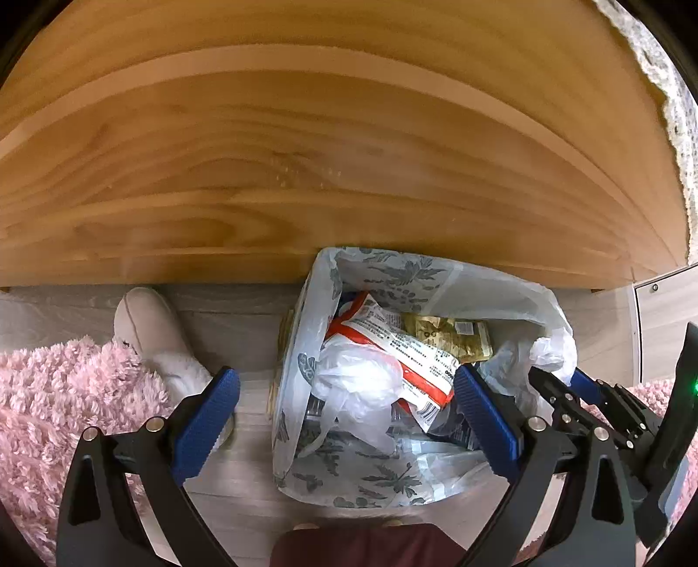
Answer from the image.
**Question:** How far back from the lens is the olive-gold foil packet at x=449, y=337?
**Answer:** approximately 30.9 cm

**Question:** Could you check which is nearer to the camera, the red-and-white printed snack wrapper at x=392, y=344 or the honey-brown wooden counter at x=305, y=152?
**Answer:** the honey-brown wooden counter

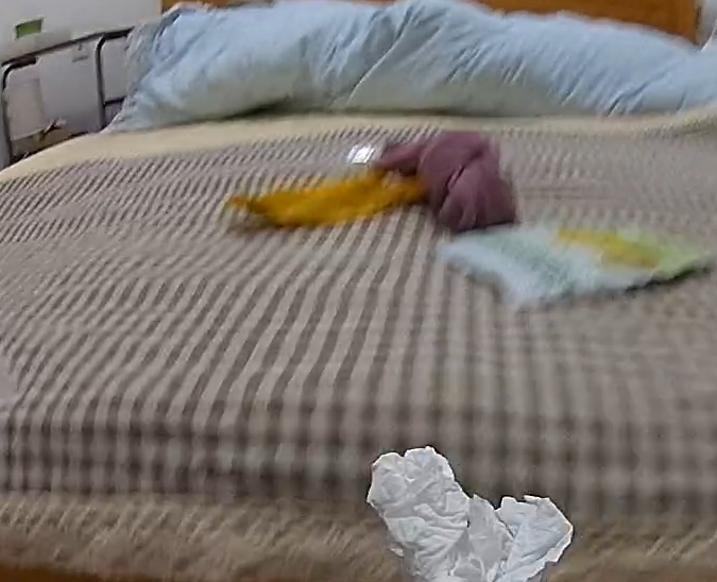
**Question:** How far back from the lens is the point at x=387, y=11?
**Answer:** approximately 116.4 cm

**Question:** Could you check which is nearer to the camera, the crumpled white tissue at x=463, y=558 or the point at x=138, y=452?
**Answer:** the crumpled white tissue at x=463, y=558

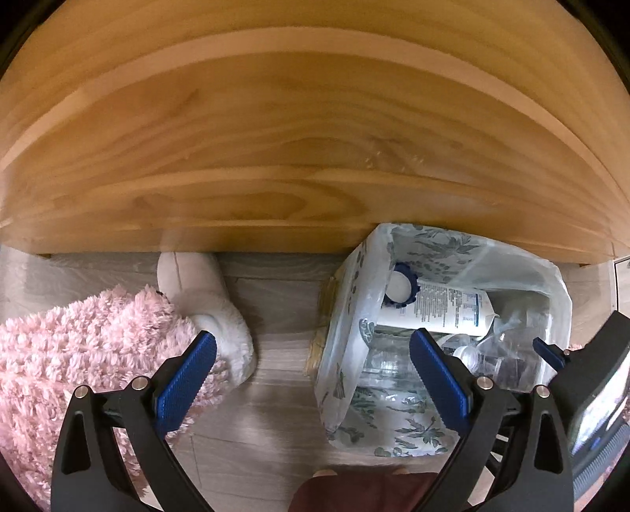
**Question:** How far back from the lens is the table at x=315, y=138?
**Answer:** approximately 9.7 cm

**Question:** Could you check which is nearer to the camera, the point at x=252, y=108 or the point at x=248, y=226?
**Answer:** the point at x=252, y=108

